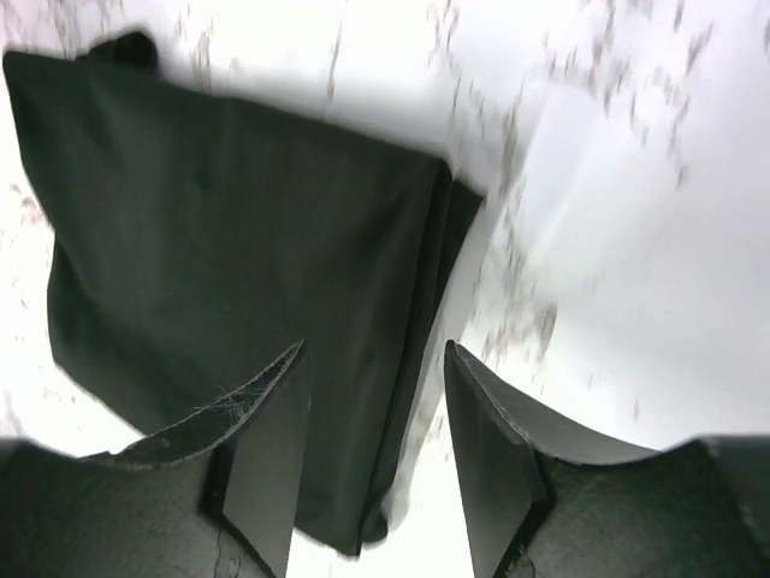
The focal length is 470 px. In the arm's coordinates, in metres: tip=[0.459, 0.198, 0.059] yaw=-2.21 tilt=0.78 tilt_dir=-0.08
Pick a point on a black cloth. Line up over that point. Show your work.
Black cloth: at (231, 229)
Spot straight below the gripper: (420, 326)
Error right in the picture ≈ -0.089 m
Error up in the picture ≈ 0.034 m
Picture right, in the arm's axes = (cos(yaw), sin(yaw)) = (cos(-2.21), sin(-2.21)) = (-0.597, -0.803)
Picture up, in the arm's axes = (-sin(yaw), cos(yaw)) = (0.803, -0.597)
Move = error right × picture right + error up × picture up = -0.089 × (-0.597, -0.803) + 0.034 × (0.803, -0.597) = (0.080, 0.051) m
Target = tip + move = (0.459, 0.198) + (0.080, 0.051) = (0.539, 0.249) m
Distance to move = √(0.080² + 0.051²) = 0.095 m
Lined up before moving (within 0.02 m)? 0.095 ≥ 0.02, so no
